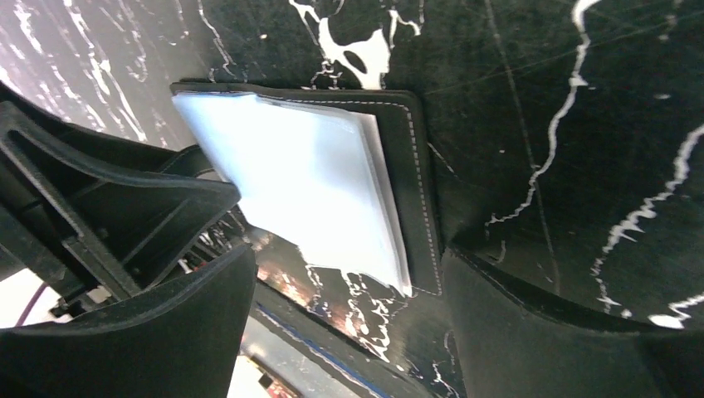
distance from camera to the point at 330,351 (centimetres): 37.9
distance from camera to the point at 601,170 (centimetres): 9.2
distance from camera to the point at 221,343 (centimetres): 10.9
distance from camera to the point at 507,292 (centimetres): 9.1
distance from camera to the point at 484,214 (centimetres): 12.6
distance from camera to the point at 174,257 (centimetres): 19.8
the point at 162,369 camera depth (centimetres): 7.5
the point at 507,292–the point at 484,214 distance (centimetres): 4.1
